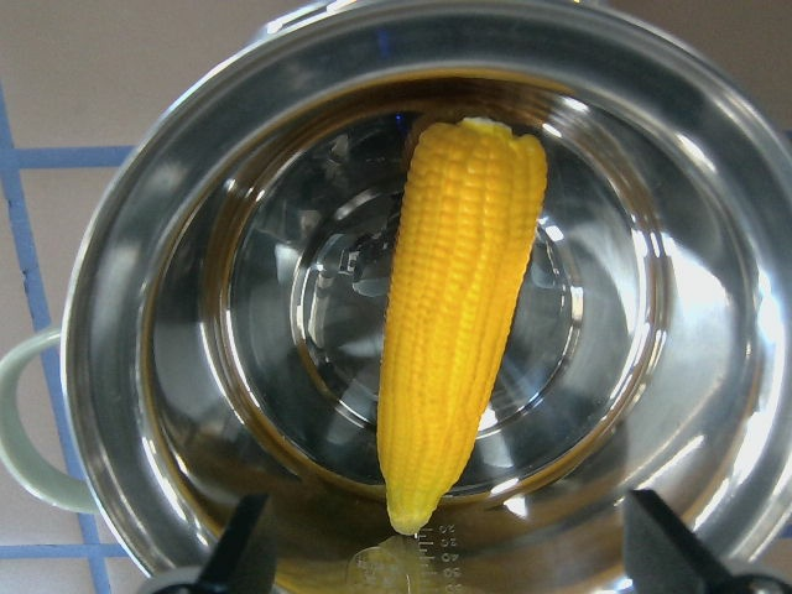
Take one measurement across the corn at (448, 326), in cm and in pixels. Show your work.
Actual span ≈ 4.8 cm
Opposite edges: (386, 314), (507, 339)
Apparent span = √((507 − 386)² + (339 − 314)²) = 124 px
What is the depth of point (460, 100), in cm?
20.1
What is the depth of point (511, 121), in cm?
20.7
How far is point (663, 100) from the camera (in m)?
0.156
